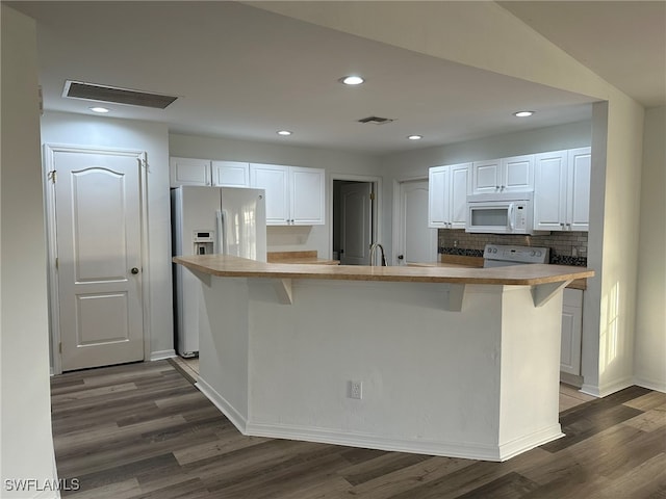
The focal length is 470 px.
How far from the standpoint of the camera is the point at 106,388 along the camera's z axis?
385cm

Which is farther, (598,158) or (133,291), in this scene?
(133,291)

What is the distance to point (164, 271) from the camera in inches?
182

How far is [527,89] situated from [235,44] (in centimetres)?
201

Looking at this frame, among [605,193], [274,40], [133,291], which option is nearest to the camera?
[274,40]

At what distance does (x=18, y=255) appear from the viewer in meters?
2.07

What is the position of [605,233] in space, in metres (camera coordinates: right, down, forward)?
(2.11, -0.13, 3.67)

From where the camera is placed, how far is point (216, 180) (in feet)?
16.5

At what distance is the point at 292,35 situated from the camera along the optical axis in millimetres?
2312

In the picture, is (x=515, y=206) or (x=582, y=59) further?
(x=515, y=206)

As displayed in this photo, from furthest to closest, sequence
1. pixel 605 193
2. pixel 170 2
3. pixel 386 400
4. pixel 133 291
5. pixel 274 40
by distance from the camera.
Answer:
pixel 133 291 > pixel 605 193 > pixel 386 400 > pixel 274 40 > pixel 170 2

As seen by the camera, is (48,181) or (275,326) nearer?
(275,326)

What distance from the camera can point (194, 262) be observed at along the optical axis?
322 centimetres

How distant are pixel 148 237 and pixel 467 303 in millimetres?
3139

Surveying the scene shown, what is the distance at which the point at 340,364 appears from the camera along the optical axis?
9.43 ft

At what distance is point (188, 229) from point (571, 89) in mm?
3425

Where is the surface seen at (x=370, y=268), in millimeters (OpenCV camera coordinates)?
(231, 117, 2869)

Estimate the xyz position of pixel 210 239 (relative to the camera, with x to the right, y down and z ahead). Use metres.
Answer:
(-1.20, -0.10, 4.66)

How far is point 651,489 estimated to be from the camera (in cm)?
246

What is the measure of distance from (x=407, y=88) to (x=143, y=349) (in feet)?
11.1

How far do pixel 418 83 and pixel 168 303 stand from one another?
123 inches

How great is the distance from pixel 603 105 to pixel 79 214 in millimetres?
4414

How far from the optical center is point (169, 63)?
2725mm
